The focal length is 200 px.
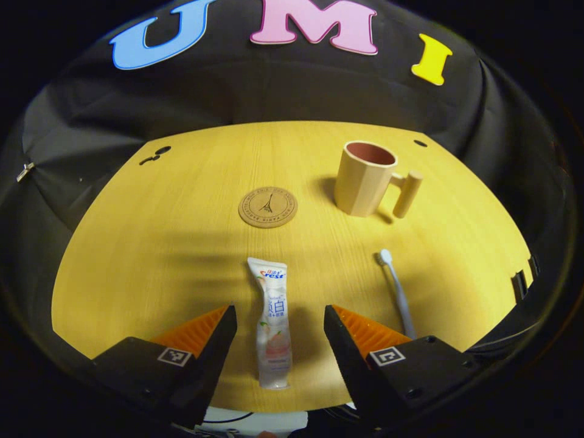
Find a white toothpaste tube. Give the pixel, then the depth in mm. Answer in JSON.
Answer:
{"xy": [272, 322], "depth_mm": 164}

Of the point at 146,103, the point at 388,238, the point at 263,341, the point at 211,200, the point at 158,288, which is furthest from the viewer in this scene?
the point at 146,103

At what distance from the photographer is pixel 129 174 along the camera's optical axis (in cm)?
38.8

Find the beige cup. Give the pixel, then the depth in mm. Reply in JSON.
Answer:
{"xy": [366, 177], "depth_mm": 240}

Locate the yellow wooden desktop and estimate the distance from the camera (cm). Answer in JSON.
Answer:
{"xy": [165, 255], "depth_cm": 23.8}

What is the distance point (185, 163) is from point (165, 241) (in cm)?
25.7

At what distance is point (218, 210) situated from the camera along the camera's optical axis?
0.303 metres

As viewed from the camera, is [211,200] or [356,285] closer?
[356,285]

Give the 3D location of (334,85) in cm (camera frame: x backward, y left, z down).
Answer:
(-44.8, -13.4, -45.6)

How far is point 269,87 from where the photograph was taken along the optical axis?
44.8 cm

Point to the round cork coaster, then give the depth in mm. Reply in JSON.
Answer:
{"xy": [267, 207], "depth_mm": 308}

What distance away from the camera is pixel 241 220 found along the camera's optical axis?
28.9 centimetres

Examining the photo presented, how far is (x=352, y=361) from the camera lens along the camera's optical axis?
0.077 meters

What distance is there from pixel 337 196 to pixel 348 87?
455mm

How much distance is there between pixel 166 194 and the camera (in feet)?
1.078

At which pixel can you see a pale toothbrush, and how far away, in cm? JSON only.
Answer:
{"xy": [396, 289], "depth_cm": 21.2}

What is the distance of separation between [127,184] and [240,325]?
462 millimetres

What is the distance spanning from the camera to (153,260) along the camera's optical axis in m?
0.229

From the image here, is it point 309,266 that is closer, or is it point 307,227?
point 309,266

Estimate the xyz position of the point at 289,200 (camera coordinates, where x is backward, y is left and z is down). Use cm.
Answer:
(-32.0, 0.3, -3.5)

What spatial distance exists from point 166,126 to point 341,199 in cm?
61.4

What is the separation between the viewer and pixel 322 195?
1.096ft
